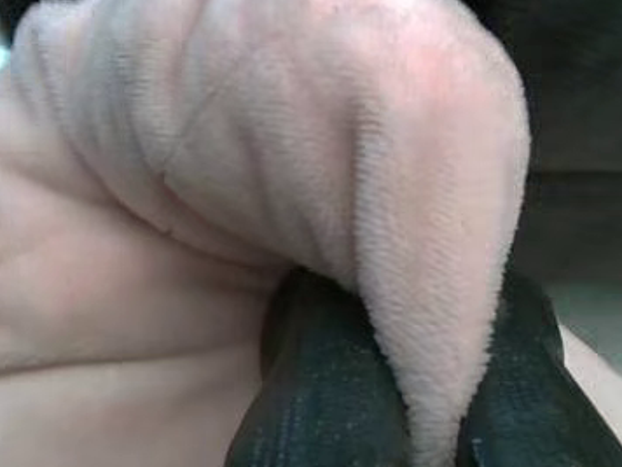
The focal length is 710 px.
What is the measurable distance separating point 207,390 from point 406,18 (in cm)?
6.2

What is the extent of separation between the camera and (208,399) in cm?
10.6

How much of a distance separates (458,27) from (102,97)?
0.048 meters

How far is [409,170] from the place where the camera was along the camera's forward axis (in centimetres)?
6.6

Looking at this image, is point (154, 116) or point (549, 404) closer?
point (549, 404)

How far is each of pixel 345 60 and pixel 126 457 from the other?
6.8cm

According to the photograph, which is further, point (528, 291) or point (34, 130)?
point (34, 130)

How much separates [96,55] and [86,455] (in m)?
0.057

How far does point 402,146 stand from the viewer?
0.066 m

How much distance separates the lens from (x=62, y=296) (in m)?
0.106

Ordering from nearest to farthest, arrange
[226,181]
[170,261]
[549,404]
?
[549,404]
[226,181]
[170,261]

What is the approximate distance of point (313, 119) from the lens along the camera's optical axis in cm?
7.0

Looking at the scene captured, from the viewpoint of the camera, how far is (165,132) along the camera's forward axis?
8.5 cm

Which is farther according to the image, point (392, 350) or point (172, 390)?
point (172, 390)

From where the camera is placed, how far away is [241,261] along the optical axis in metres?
0.098

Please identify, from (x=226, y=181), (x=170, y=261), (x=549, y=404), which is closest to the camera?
(x=549, y=404)

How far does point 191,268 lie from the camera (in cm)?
10.3

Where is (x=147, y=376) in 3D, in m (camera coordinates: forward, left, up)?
(0.107, 0.024, -0.021)

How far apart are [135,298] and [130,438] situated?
0.81 inches

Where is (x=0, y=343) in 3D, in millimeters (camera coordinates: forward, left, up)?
(108, 46, -16)

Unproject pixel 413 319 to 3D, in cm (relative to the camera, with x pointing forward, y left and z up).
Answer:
(6.4, -0.9, -0.8)

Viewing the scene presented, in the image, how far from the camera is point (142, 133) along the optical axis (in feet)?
0.288

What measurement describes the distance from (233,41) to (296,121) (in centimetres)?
1.3
